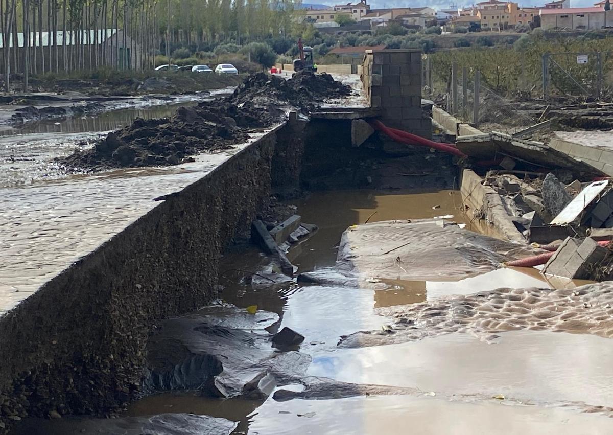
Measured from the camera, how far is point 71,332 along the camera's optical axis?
15.1ft

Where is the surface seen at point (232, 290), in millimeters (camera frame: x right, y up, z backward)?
(-846, -826, -9242)

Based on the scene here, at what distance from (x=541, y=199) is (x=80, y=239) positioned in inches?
340

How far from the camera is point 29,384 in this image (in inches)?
166

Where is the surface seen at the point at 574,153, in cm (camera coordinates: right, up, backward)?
(492, 117, -1488)

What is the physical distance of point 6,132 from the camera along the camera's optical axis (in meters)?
23.5

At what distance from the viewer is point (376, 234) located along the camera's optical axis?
11.2 meters

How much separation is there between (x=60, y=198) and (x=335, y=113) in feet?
36.5

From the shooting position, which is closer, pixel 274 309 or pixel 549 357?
pixel 549 357

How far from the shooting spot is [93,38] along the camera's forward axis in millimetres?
66312

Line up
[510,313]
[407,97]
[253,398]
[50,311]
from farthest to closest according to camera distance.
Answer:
[407,97] > [510,313] > [253,398] > [50,311]

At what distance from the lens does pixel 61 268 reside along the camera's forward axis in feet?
14.8

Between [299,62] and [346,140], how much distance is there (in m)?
32.8

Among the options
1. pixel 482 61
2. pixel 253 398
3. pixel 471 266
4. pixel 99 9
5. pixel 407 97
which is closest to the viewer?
pixel 253 398

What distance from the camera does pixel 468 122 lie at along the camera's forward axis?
62.8 feet

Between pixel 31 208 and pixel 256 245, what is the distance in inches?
175

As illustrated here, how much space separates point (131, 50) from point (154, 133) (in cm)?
6195

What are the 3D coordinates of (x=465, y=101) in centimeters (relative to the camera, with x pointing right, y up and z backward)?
(383, 280, -1959)

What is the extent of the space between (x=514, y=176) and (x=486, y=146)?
3.97ft

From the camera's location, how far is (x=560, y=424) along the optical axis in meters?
5.00

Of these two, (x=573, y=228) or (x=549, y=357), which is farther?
(x=573, y=228)

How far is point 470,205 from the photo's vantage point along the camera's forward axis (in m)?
14.3

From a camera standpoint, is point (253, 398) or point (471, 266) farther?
point (471, 266)
